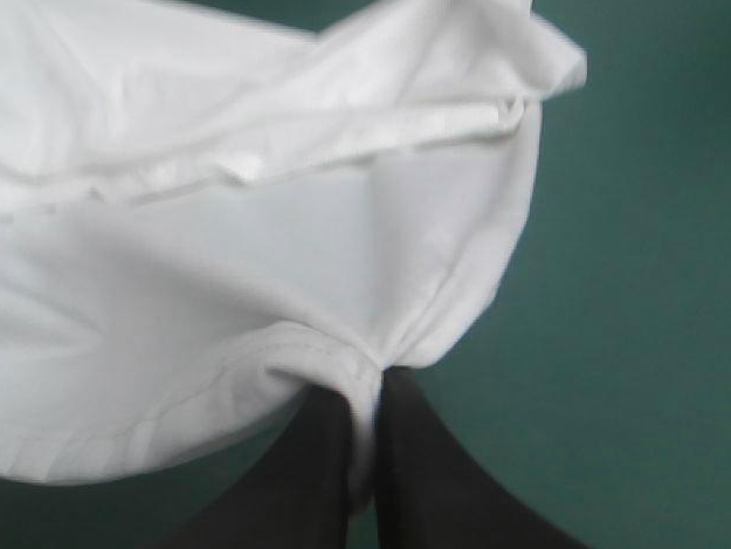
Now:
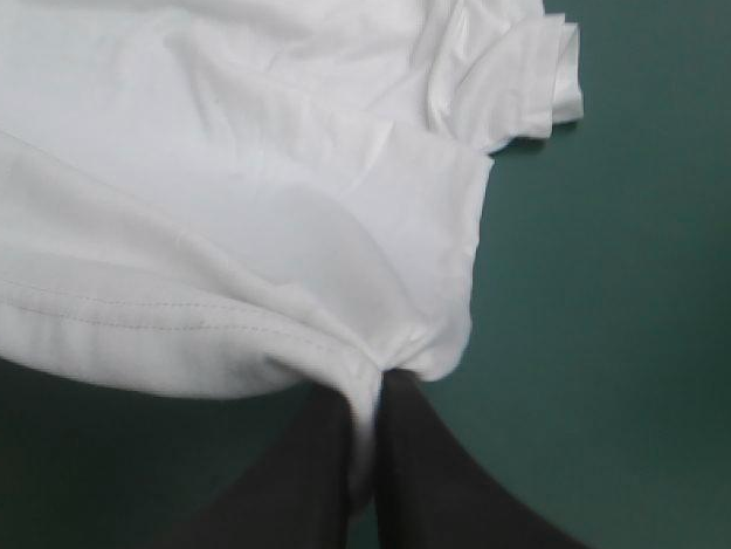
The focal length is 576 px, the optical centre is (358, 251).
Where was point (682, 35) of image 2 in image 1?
out of view
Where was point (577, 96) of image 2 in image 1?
out of view
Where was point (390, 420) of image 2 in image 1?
on the gripper
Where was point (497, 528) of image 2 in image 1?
on the gripper
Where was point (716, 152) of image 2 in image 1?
out of view
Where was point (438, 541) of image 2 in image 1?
on the gripper
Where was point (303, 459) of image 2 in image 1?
on the gripper
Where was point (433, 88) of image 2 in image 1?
out of view
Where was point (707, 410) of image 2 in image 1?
out of view
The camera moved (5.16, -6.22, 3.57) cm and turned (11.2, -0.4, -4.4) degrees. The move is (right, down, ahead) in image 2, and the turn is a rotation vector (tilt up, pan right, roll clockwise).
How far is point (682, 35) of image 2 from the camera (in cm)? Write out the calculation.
Same point in image 1: out of view, so can't triangulate
Depth by eye ≈ 43.8 cm
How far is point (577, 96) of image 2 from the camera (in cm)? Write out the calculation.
Same point in image 1: out of view, so can't triangulate
Depth by eye ≈ 39.8 cm
